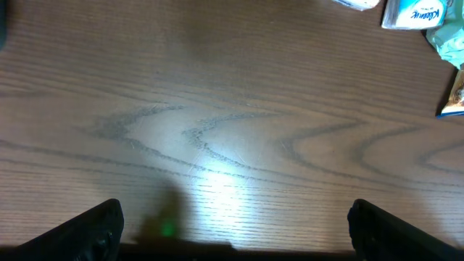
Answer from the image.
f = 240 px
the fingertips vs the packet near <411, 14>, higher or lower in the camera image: lower
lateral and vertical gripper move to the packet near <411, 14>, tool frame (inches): 7.0 right, 2.9 up
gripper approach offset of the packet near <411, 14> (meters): 0.188
